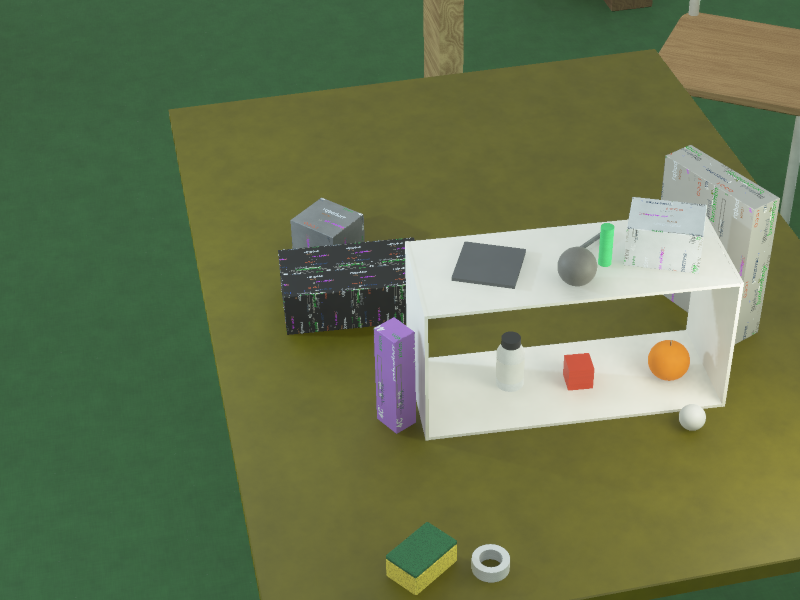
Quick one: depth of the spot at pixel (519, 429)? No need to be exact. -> 2.2m
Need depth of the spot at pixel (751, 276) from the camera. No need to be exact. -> 2.3m
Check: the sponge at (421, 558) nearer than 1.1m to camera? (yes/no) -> no
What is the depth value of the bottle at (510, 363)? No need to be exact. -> 2.2m
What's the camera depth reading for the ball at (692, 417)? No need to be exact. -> 2.2m
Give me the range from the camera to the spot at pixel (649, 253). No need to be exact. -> 2.1m
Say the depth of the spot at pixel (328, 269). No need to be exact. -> 2.4m
